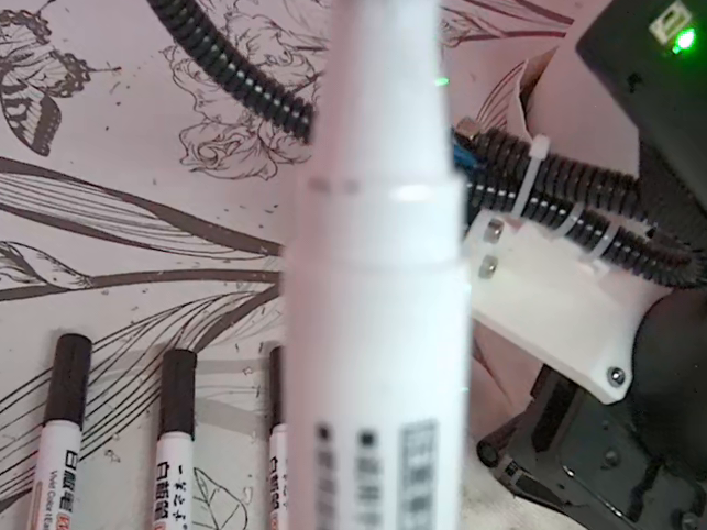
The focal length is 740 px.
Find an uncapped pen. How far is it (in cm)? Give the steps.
Position in the image: (379, 397)
Endpoints: (289, 424), (464, 424)
Size in pixels = 464 - 289 = 175 px
Actual size ≈ 1.2 cm
Distance from the camera = focal length × actual size / size in pixels = 740 × 1.2 / 175 = 5.1 cm
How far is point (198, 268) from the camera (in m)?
0.325
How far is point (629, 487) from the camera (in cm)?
22.4
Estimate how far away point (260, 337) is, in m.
0.321
